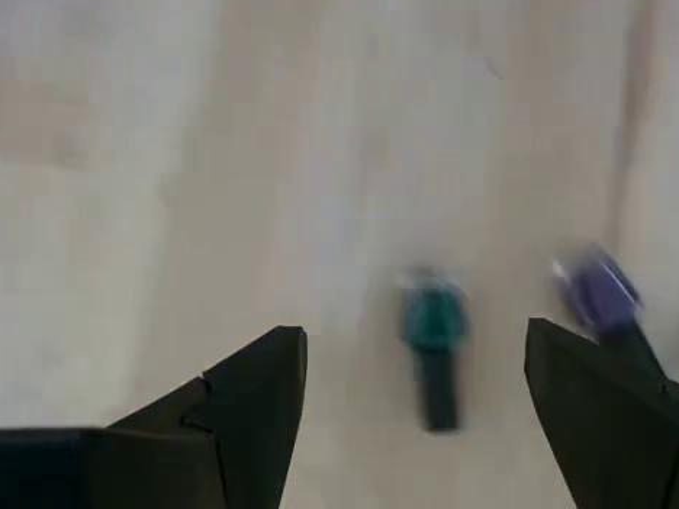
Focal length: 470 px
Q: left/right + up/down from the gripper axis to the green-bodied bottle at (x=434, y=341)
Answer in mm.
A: 15 millimetres right, 43 millimetres down
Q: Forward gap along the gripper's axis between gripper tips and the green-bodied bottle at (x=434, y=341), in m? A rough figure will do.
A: 0.07 metres
